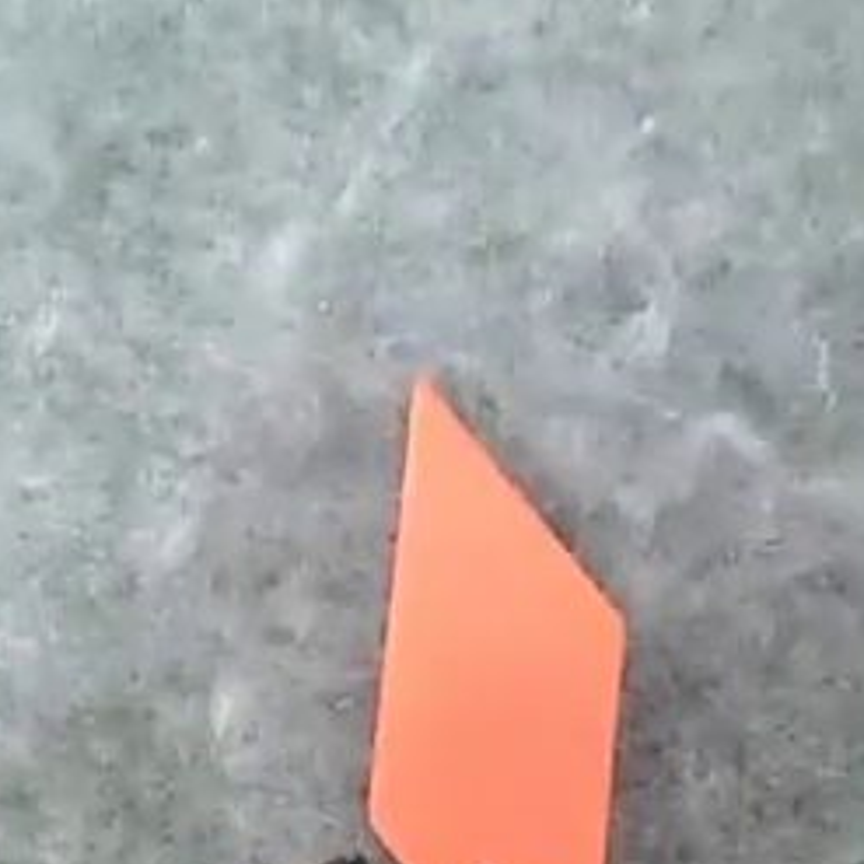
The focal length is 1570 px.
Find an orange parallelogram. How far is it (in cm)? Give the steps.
Pixel: (501, 662)
Opposite edges: (385, 644), (619, 664)
Span in the image = sqrt((619 - 385)**2 + (664 - 644)**2) = 235 px
Physical span ~ 2.5 cm
Depth = focal length * physical span / span in the image = 1570 * 2.5 / 235 = 16.7 cm
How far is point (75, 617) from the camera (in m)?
0.172
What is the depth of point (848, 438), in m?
0.183
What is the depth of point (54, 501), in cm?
17.4
